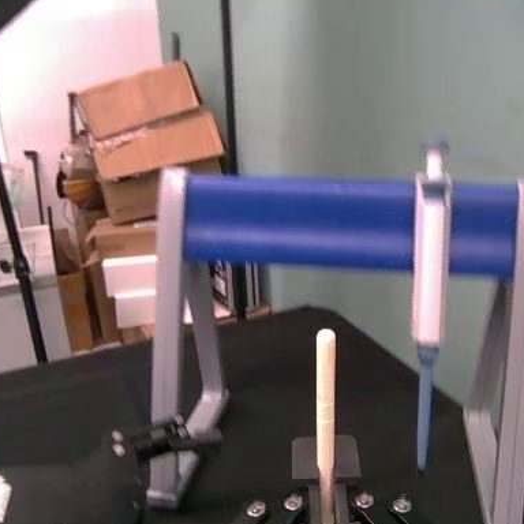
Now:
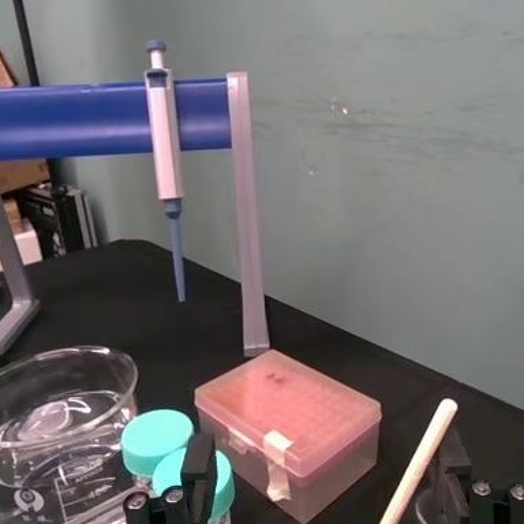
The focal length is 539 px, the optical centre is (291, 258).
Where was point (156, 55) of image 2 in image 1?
[433, 157]
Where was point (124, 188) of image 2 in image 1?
hidden
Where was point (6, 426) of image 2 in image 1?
out of view
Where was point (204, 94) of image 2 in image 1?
[484, 207]
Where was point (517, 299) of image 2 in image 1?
out of view
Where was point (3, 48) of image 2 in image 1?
[194, 70]
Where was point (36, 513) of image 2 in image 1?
out of view
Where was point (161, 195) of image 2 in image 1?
[420, 336]
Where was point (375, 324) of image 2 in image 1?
out of view
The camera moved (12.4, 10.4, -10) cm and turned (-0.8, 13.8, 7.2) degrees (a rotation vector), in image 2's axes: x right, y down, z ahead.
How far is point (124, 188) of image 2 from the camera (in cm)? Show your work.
Match in image 1: hidden, so can't triangulate
Depth ~ 159.0 cm
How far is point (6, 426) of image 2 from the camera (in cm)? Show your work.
Match in image 1: out of view, so can't triangulate
Depth ~ 31.2 cm
